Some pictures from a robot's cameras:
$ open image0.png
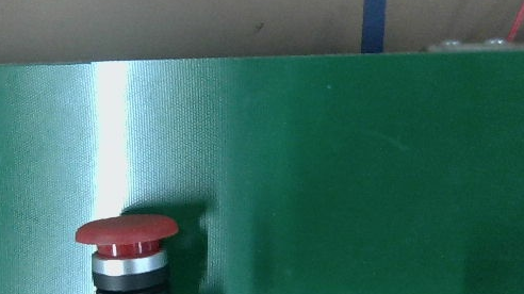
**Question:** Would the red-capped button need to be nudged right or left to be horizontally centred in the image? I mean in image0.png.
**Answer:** right

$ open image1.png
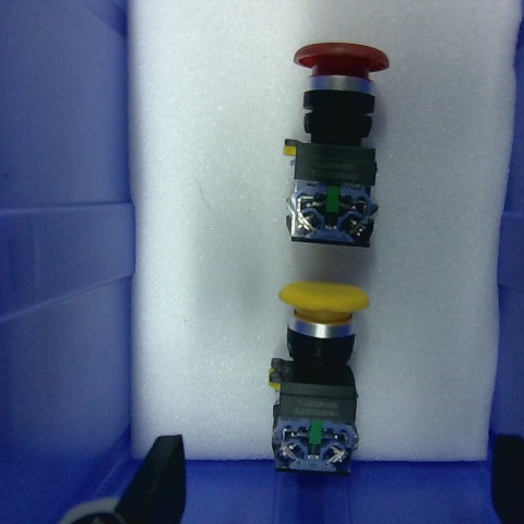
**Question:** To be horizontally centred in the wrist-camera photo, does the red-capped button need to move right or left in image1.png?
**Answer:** left

